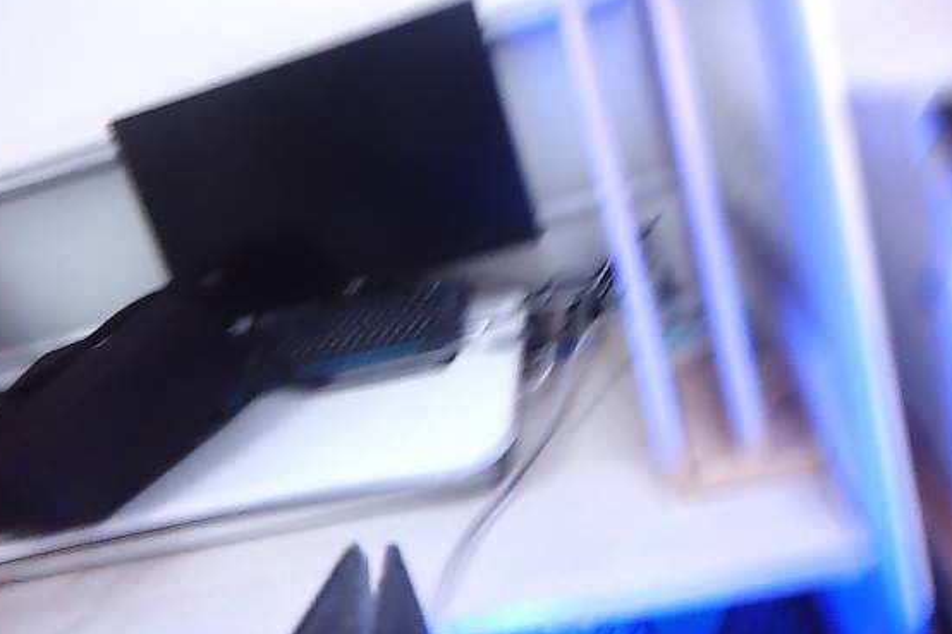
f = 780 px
Find the distance between the keyboard at x=382, y=332 and the camera.
[A] 103.2 centimetres
[B] 47.9 centimetres
[C] 222.5 centimetres
Answer: A
Find the distance between the monitor at x=351, y=160 and the camera.
[A] 53.4 centimetres
[B] 104.0 centimetres
Answer: B
Work out how long the keyboard at x=382, y=332 is.
[A] 109.1 centimetres
[B] 41.7 centimetres
[C] 25.8 centimetres
[D] 67.5 centimetres
Answer: C
Edge to edge, how wide is the monitor at x=351, y=160?
[A] 65.4 centimetres
[B] 29.9 centimetres
Answer: B
If you stretched a string from the monitor at x=351, y=160 straight to the keyboard at x=382, y=332, how long would it be?
[A] 15.9 centimetres
[B] 10.9 centimetres
[C] 23.2 centimetres
Answer: C
what length is the monitor at x=351, y=160
[A] 92.0 centimetres
[B] 30.4 centimetres
[C] 52.8 centimetres
[D] 160.2 centimetres
Answer: C
